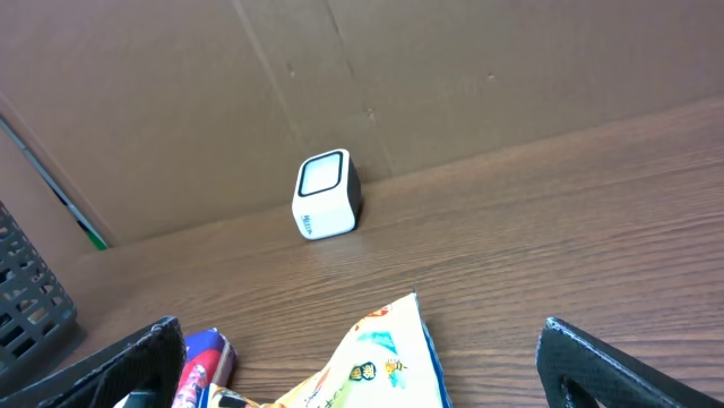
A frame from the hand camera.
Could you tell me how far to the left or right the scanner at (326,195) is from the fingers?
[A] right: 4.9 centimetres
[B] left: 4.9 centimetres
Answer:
B
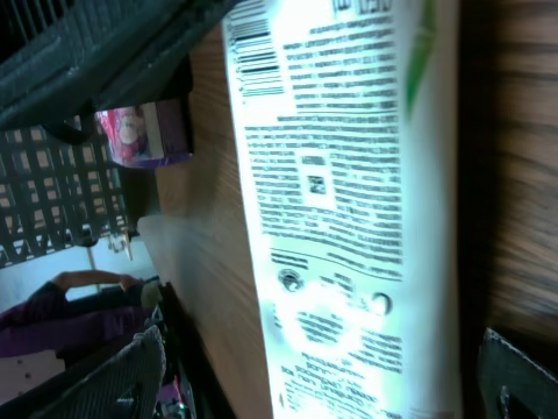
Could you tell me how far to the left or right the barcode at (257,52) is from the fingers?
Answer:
Left: 1.4 centimetres
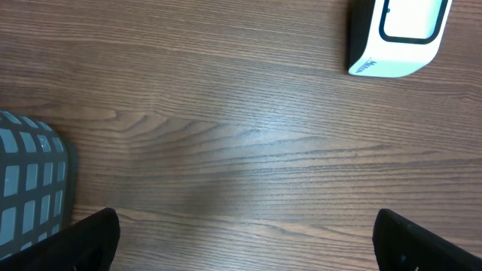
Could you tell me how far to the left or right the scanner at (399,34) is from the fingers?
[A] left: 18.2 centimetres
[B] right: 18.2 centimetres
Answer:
B
